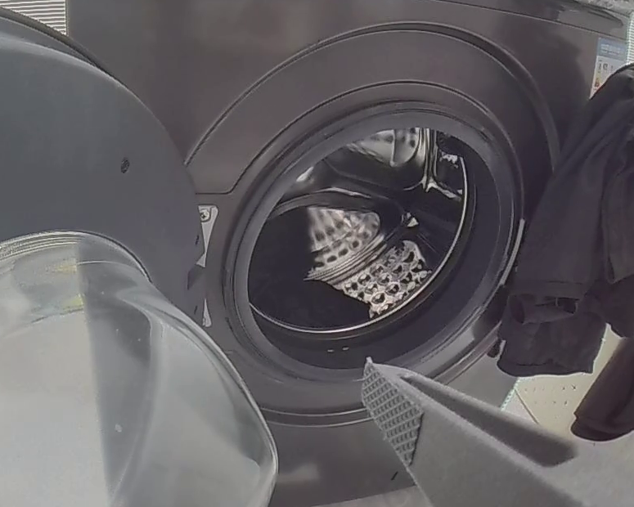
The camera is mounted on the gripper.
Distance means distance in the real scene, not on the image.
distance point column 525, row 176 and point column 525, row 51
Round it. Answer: 14 centimetres
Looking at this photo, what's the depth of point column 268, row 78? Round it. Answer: 30 centimetres
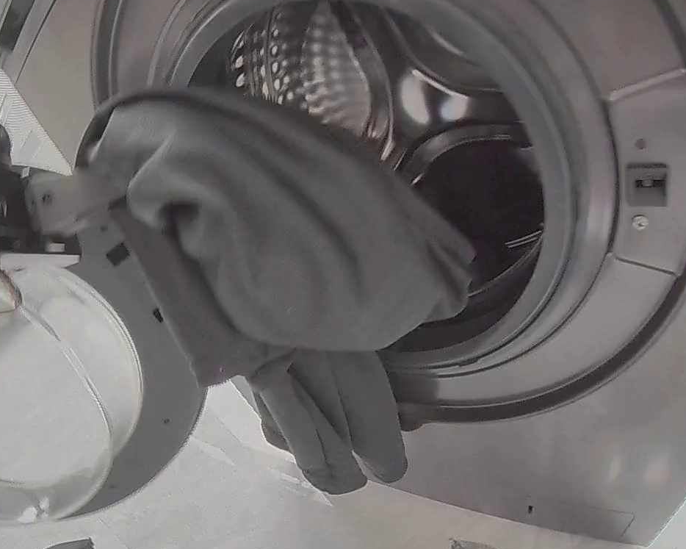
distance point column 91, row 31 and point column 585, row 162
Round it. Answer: 34 centimetres
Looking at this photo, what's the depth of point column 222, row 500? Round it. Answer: 59 centimetres
